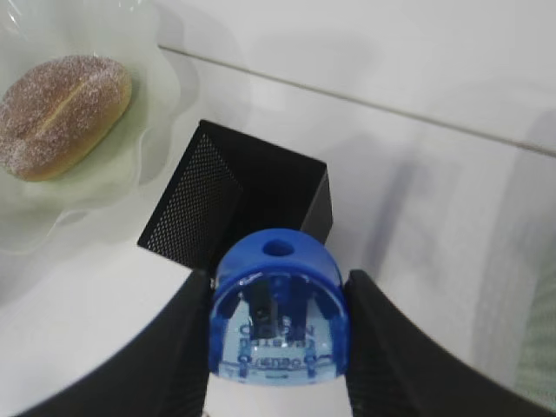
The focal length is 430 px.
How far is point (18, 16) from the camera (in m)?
0.36
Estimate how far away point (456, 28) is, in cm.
33.8
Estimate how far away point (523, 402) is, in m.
0.06
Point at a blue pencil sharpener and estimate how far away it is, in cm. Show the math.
Pixel: (278, 310)
Opposite edges: (279, 228), (279, 385)
Span in the image = 385 - 228 = 157 px
Real span ≈ 3.7 cm
Depth = focal length × real span / span in the image = 430 × 3.7 / 157 = 10.1 cm
